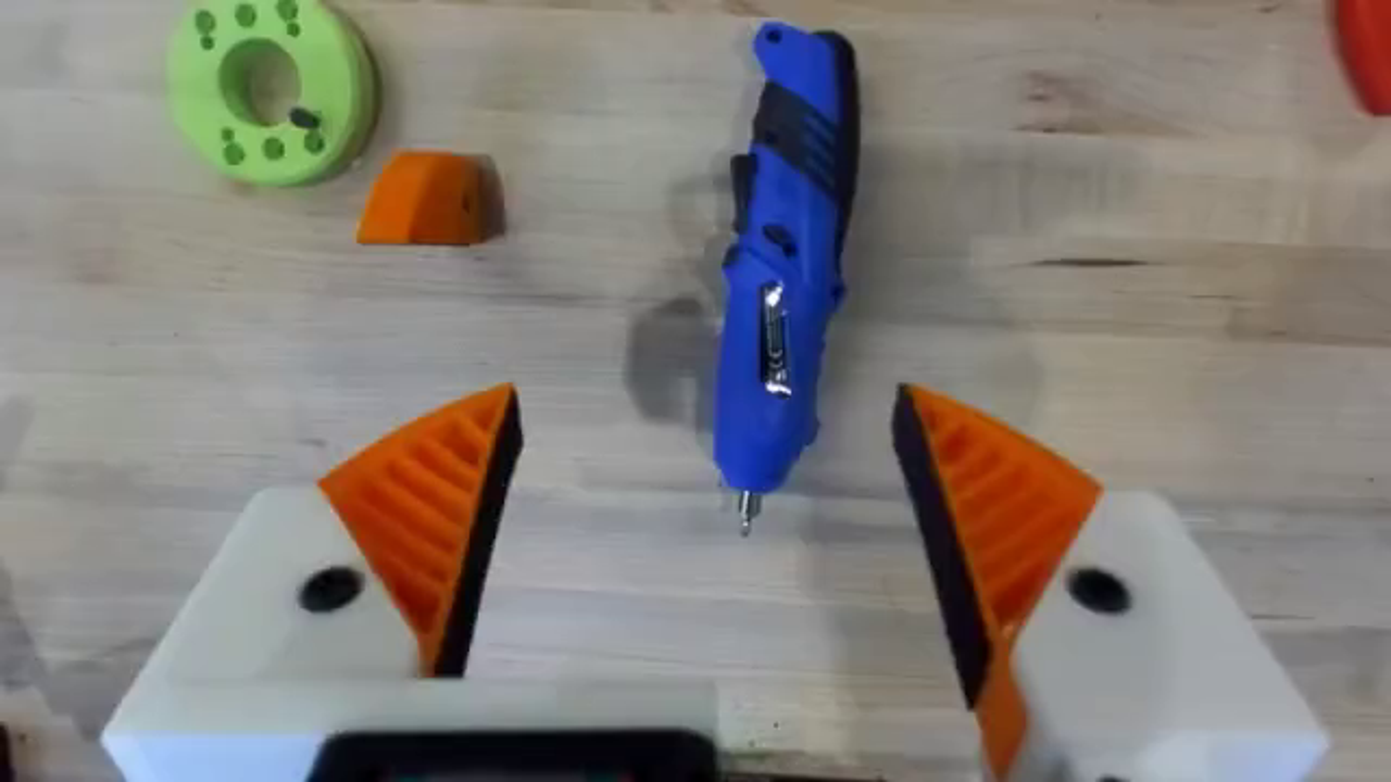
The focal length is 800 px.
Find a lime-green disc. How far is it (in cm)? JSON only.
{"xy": [264, 150], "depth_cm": 35.8}
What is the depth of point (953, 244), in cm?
37.5
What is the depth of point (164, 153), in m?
0.38
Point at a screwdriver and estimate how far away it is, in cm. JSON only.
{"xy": [794, 172], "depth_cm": 33.5}
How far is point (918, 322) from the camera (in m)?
0.38
